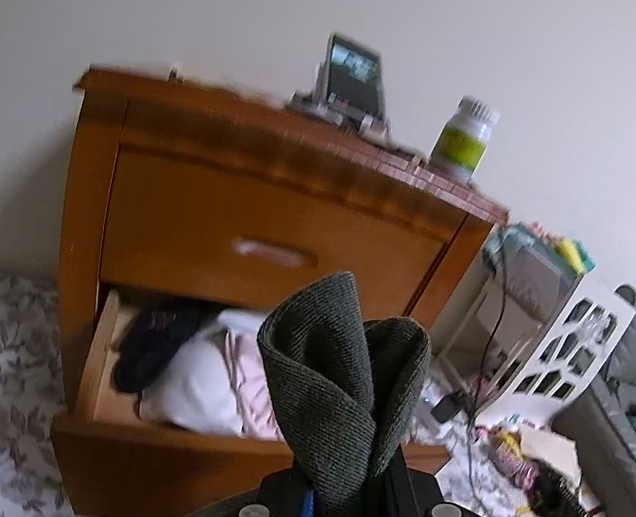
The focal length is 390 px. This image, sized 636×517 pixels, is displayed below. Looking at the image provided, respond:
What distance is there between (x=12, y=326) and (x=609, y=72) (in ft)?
4.94

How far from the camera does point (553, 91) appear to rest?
2.492 ft

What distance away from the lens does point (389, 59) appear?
2.247 feet

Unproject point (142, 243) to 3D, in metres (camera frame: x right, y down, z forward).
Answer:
(-0.181, -0.023, 0.374)

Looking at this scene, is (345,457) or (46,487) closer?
(345,457)

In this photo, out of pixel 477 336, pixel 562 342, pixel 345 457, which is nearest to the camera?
pixel 345 457

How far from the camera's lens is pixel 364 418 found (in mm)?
89

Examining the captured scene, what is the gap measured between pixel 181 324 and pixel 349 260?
21.6 centimetres

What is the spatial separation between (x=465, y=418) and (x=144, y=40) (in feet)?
3.55

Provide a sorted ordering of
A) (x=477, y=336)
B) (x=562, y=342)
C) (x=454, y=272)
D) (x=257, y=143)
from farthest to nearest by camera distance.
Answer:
1. (x=477, y=336)
2. (x=562, y=342)
3. (x=454, y=272)
4. (x=257, y=143)

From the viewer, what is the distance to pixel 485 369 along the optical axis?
1.14 metres

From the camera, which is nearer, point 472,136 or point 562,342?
point 472,136

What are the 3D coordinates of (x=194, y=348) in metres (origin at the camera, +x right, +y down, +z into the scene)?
(-0.138, 0.094, 0.403)

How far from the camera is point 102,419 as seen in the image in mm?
332

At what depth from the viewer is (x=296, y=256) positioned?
0.43m

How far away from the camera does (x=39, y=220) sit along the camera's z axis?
26.26 inches

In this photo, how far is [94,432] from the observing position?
0.23 meters

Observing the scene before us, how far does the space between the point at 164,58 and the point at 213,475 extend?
2.190 ft

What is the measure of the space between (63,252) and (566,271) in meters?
0.91

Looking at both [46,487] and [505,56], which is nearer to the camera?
[46,487]

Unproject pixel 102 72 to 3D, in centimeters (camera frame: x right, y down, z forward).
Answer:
(-18.1, -16.8, 26.6)

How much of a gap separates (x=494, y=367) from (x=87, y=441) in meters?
1.24

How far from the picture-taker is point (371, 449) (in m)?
0.09
